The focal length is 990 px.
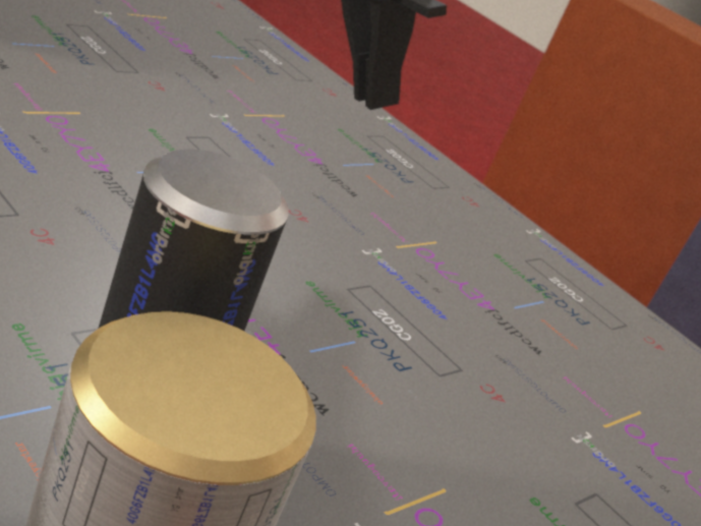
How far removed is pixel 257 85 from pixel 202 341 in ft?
1.822

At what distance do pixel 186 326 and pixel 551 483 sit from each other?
0.862ft

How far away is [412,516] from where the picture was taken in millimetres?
442

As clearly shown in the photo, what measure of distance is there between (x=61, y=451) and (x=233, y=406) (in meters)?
0.049

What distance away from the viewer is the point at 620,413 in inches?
23.06

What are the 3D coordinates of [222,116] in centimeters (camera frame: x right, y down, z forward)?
(-9.7, -11.1, 74.9)

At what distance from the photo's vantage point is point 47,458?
29.0cm

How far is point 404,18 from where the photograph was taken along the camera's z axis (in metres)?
0.579

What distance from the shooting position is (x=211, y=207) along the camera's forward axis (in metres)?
0.329

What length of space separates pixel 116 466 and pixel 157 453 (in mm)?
12

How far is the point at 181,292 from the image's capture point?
0.339 metres

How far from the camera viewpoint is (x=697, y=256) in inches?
93.05

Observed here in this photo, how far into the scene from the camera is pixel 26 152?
59.5 cm

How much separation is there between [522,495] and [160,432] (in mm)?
267

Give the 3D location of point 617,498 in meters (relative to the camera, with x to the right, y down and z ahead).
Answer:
(0.137, 0.121, 0.512)

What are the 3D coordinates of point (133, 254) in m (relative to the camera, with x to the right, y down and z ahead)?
(-0.076, -0.003, 0.344)

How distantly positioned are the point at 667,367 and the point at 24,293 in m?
0.415

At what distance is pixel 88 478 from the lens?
0.881ft
